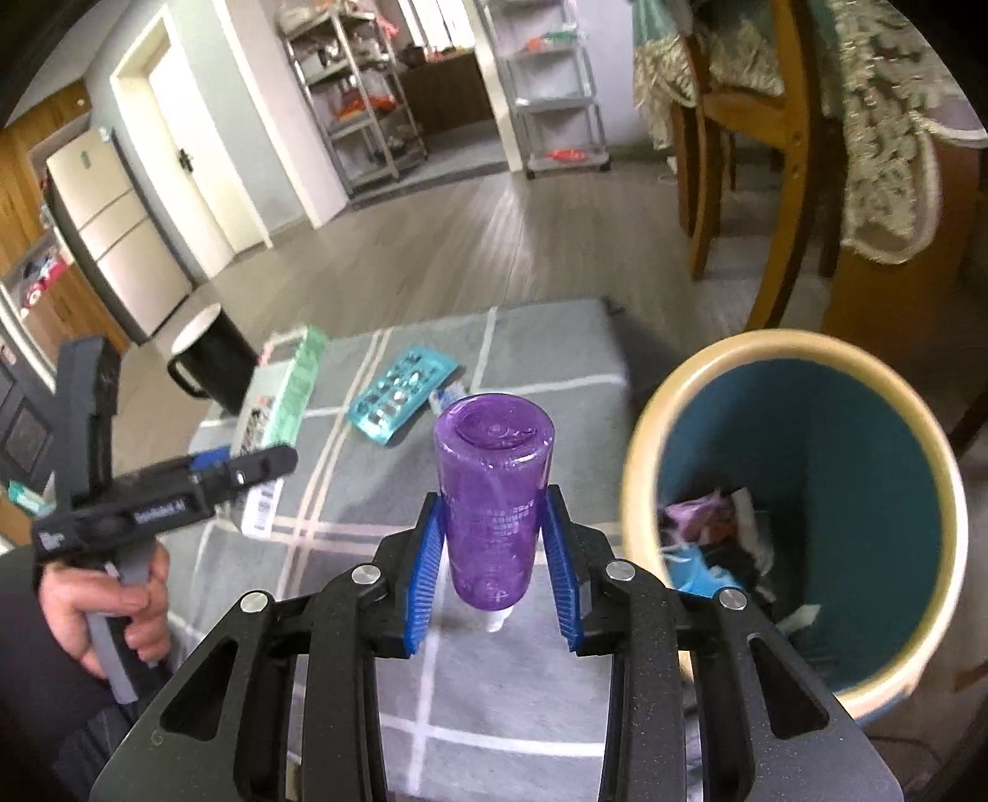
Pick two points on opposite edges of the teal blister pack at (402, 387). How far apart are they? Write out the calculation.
Real span ≈ 9.7 cm
Endpoints: (361, 430), (438, 352)
Apparent span = √((438 - 361)² + (430 - 352)²) = 110 px
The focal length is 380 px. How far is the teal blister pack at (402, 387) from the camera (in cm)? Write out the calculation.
Depth = focal length · real span / apparent span = 380 · 9.7 / 110 = 33.5 cm
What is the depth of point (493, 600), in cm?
12.4
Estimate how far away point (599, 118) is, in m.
1.13
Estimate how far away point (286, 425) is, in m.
0.19
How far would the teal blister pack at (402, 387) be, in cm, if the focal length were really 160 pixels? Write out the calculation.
Depth = focal length · real span / apparent span = 160 · 9.7 / 110 = 14.1 cm
